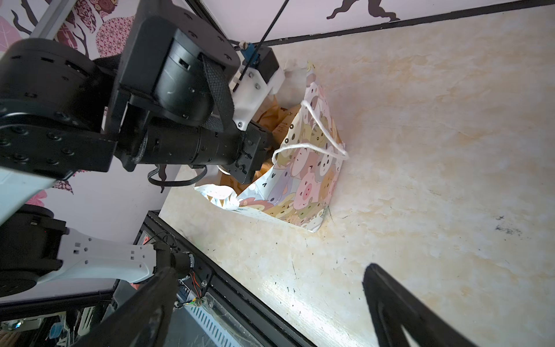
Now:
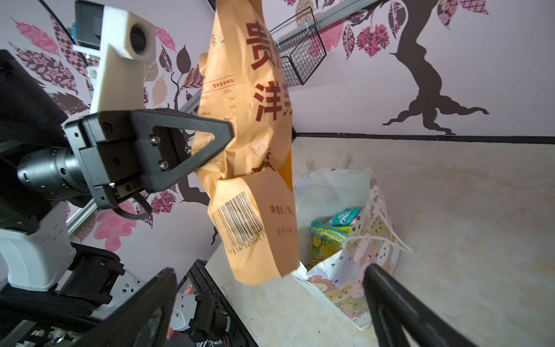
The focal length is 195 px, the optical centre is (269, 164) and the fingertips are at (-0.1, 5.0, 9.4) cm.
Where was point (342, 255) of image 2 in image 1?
[273, 172]
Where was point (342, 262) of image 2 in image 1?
[276, 179]
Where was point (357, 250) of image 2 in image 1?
[295, 163]
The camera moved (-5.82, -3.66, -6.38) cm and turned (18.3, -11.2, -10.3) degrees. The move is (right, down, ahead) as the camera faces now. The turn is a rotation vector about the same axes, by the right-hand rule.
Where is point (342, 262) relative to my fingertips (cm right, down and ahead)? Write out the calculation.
Match in image 1: (276, 179)
Lens distortion: small
Corrected for the turn = (276, 179) rotated by (-18.3, 11.2, 10.3) degrees = (308, 252)
Disparity in x = 308 − 342 = -34 px
Pixels from centre = 308 − 269 = 39 px
Depth = (focal length × move right − pixels from centre × move ahead) / disparity = (195 × (-5.82) − 39 × (-6.38)) / (-34) = (-1134.9 − (-248.82)) / (-34) = -886.08 / (-34) = 26.1 cm
Right of the camera ≈ 9.9 cm
Down from the camera ≈ 12.3 cm
From the fingertips = (right, down, depth) − fingertips = (9.9, 12.3, 26.1) − (-0.1, 5.0, 9.4) = (10.0, 7.3, 16.7) cm
Between the fingers? no
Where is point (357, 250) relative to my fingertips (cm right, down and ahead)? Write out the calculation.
Match in image 1: (295, 163)
Lens distortion: small
Corrected for the turn = (295, 163) rotated by (-18.3, 11.2, 10.3) degrees = (332, 238)
Disparity in x = 332 − 357 = -25 px
Pixels from centre = 332 − 269 = 63 px
Depth = (focal length × move right − pixels from centre × move ahead) / disparity = (195 × (-5.82) − 63 × (-6.38)) / (-25) = (-1134.9 − (-401.94)) / (-25) = -732.96 / (-25) = 29.3 cm
Right of the camera ≈ 13.3 cm
Down from the camera ≈ 12.2 cm
From the fingertips = (right, down, depth) − fingertips = (13.3, 12.2, 29.3) − (-0.1, 5.0, 9.4) = (13.4, 7.2, 19.9) cm
Between the fingers? no
